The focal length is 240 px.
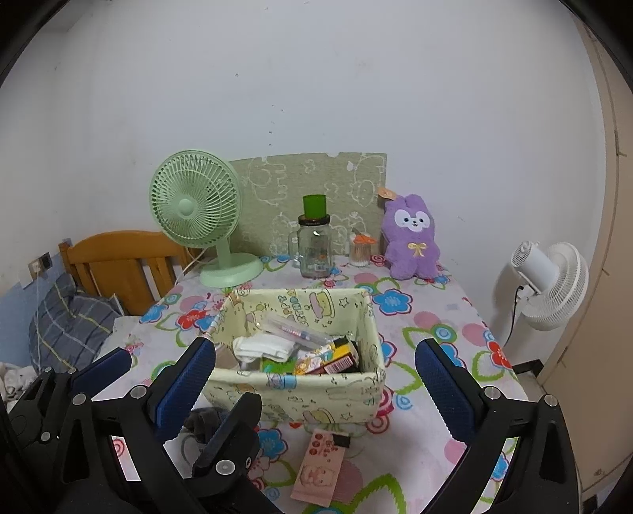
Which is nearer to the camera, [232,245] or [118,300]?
[232,245]

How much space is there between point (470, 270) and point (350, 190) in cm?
45.9

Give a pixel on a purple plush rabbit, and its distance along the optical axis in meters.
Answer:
(412,237), 0.521 meters

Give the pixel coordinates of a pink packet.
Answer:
(316, 471)

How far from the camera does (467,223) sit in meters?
0.61

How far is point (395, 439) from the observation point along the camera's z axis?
0.22 meters

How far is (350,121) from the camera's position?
20.62 inches

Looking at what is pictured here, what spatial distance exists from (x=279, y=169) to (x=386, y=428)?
1.985ft

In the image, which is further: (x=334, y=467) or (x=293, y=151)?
(x=293, y=151)

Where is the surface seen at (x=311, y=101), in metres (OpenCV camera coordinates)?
(-0.009, -0.427, 0.505)

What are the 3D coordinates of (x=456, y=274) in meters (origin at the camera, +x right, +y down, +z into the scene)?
(0.448, 0.010, 0.679)

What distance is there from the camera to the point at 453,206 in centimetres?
59.1

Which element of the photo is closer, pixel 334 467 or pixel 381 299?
pixel 334 467

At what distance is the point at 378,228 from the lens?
64.5 cm

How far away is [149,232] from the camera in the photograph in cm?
67.2

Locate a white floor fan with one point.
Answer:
(549, 284)

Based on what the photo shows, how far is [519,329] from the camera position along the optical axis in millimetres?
779

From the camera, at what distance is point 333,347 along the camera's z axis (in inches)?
10.87

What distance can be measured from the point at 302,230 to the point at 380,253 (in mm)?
261

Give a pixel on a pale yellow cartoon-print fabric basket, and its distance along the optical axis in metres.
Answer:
(296, 390), 0.209 metres

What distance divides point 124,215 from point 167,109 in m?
0.41
